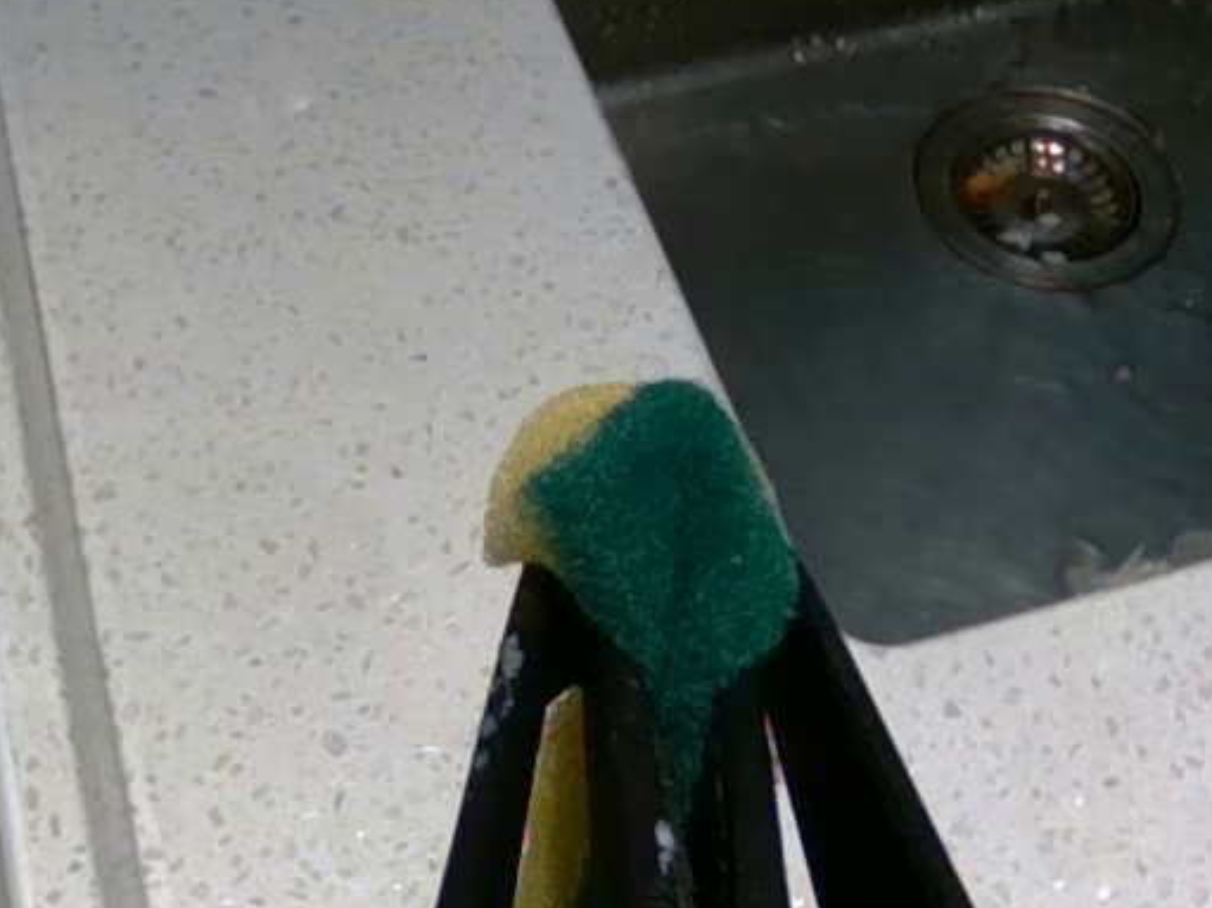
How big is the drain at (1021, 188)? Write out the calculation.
True size ≈ 12.0 cm
Edges: (916, 188), (1175, 188)
Size in the image = 1175 - 916 = 259 px
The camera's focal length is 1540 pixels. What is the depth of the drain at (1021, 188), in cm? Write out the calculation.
Distance = focal length * true size / size in the image = 1540 * 12.0 / 259 = 71.4 cm
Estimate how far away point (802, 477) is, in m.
0.638
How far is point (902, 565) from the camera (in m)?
0.619
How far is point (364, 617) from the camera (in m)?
0.353
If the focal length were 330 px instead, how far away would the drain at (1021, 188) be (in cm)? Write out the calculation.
Distance = focal length * true size / size in the image = 330 * 12.0 / 259 = 15.3 cm
